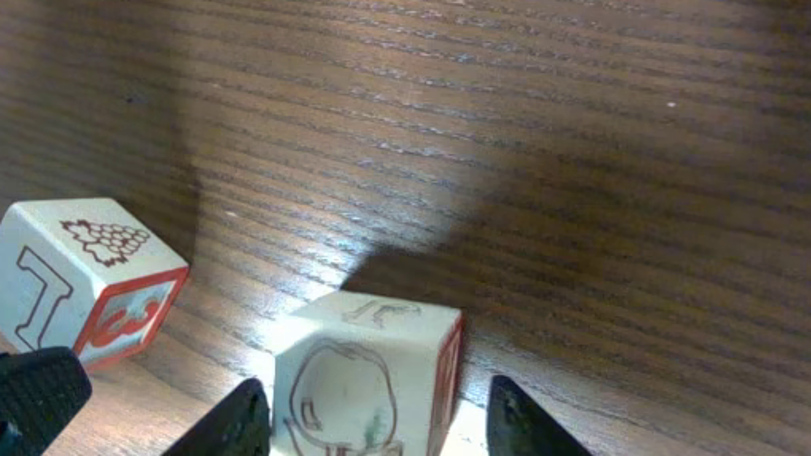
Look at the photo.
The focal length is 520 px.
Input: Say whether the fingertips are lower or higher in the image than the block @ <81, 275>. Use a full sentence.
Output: In the image, the fingertips appear lower than the block @ <81, 275>.
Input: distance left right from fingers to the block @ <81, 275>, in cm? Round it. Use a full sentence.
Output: To be in line with the block @ <81, 275>, the fingertips should slide 6 cm left.
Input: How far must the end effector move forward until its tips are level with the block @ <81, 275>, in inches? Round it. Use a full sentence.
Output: Along the gripper's pointing direction, the block @ <81, 275> lies ahead of the fingertips by 1 in.
